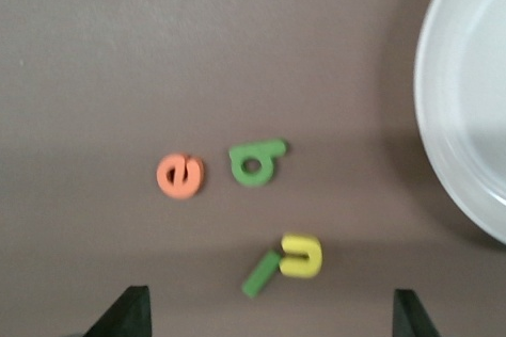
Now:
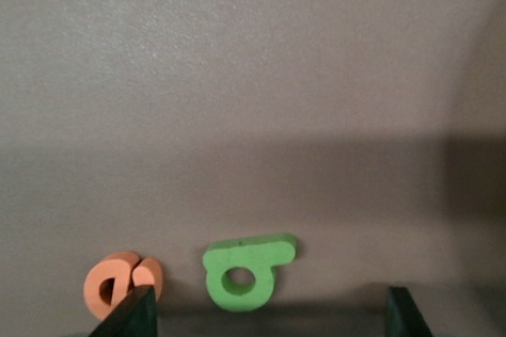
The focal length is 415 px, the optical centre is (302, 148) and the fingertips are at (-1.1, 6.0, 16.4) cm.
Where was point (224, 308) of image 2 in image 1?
[243, 184]
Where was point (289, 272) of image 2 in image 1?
[282, 162]
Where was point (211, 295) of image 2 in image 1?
[235, 176]
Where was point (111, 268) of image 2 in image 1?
[173, 161]
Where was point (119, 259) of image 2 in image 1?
[176, 157]
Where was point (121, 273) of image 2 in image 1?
[178, 165]
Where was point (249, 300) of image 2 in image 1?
[258, 179]
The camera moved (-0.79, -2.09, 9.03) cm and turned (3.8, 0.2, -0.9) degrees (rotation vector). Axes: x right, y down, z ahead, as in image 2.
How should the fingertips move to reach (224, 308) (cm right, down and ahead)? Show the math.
Match in image 1: (243, 184)
Lens distortion: small
Without the rotation = (243, 184) rotated by (-3.8, -0.2, 0.9) degrees = (240, 211)
Parallax in y = 211 − 308 = -97 px
Pixels from centre = 211 − 148 = 63 px
Depth = (focal length × move down − pixels from centre × move ahead) / parallax = (415 × (-2.09) − 63 × 9.03) / (-97) = (-867.35 − 568.89) / (-97) = -1436.24 / (-97) = 14.8 cm
Right of the camera = (x − centre x) × depth / focal length = (224 − 302) × 14.8 / 415 = -2.8 cm
Down from the camera = (y − centre y) × depth / focal length = (308 − 148) × 14.8 / 415 = 5.7 cm
Offset = (right, down, depth) − fingertips = (-2.8, 5.7, 14.8) − (-1.1, 6.0, 16.4) = (-1.7, -0.3, -1.6) cm
Between the fingers? yes
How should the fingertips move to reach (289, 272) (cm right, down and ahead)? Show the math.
Match in image 1: (282, 162)
Lens distortion: small
Without the rotation = (282, 162) rotated by (-3.8, -0.2, 0.9) degrees = (280, 189)
Parallax in y = 189 − 272 = -83 px
Pixels from centre = 189 − 148 = 41 px
Depth = (focal length × move down − pixels from centre × move ahead) / parallax = (415 × (-2.09) − 41 × 9.03) / (-83) = (-867.35 − 370.23) / (-83) = -1237.58 / (-83) = 14.9 cm
Right of the camera = (x − centre x) × depth / focal length = (289 − 302) × 14.9 / 415 = -0.5 cm
Down from the camera = (y − centre y) × depth / focal length = (272 − 148) × 14.9 / 415 = 4.5 cm
Offset = (right, down, depth) − fingertips = (-0.5, 4.5, 14.9) − (-1.1, 6.0, 16.4) = (0.6, -1.5, -1.5) cm
Between the fingers? maybe
